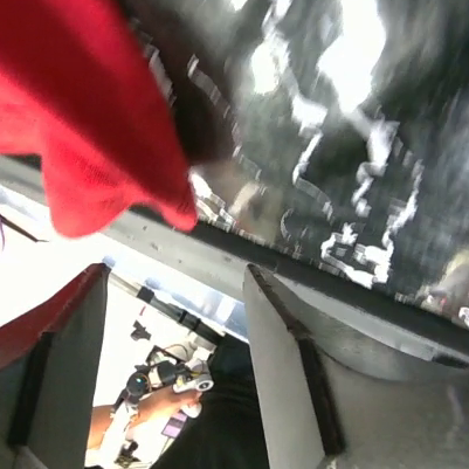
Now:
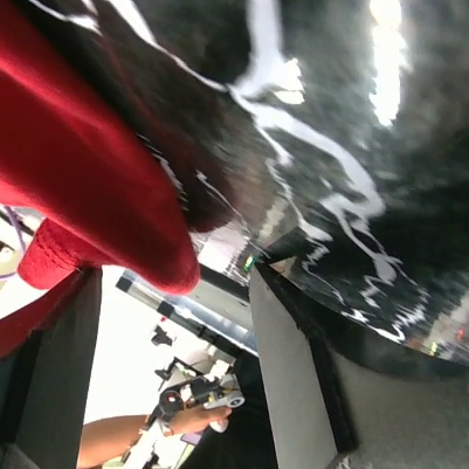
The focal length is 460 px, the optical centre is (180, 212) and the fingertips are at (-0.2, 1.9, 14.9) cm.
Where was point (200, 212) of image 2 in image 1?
[194, 132]
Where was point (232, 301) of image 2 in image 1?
[216, 258]
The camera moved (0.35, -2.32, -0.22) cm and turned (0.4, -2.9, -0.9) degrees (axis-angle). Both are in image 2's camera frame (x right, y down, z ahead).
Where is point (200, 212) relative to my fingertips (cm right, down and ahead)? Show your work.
Same point in image 1: (194, 132)
Lens distortion: small
Without the rotation = (194, 132) rotated by (-0.4, 2.9, 0.9) degrees = (219, 135)
Disparity in y = 135 - 212 = -77 px
Pixels from centre = 135 - 212 = -77 px
Depth = (focal length × move down - pixels from centre × move ahead) / disparity = (460 × (-2.32) - (-77) × (-0.22)) / (-77) = (-1067.2 - 16.94) / (-77) = -1084.14 / (-77) = 14.1 cm
Right of the camera = (x - centre x) × depth / focal length = (200 - 180) × 14.1 / 460 = 0.6 cm
Down from the camera = (y - centre y) × depth / focal length = (212 - 212) × 14.1 / 460 = 0.0 cm
Offset = (right, down, depth) - fingertips = (0.6, 0.0, 14.1) - (-0.2, 1.9, 14.9) = (0.8, -1.9, -0.8) cm
Would the fingertips close on that exact spot? maybe
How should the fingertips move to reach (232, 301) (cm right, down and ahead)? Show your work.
Same point in image 1: (216, 258)
Lens distortion: small
Without the rotation = (216, 258) rotated by (-0.4, 2.9, 0.9) degrees = (239, 262)
Disparity in y = 262 - 301 = -39 px
Pixels from centre = 262 - 212 = 50 px
Depth = (focal length × move down - pixels from centre × move ahead) / disparity = (460 × (-2.32) - 50 × (-0.22)) / (-39) = (-1067.2 - (-11)) / (-39) = -1056.2 / (-39) = 27.1 cm
Right of the camera = (x - centre x) × depth / focal length = (232 - 180) × 27.1 / 460 = 3.1 cm
Down from the camera = (y - centre y) × depth / focal length = (301 - 212) × 27.1 / 460 = 5.2 cm
Offset = (right, down, depth) - fingertips = (3.1, 5.2, 27.1) - (-0.2, 1.9, 14.9) = (3.3, 3.3, 12.2) cm
Would the fingertips close on that exact spot? no
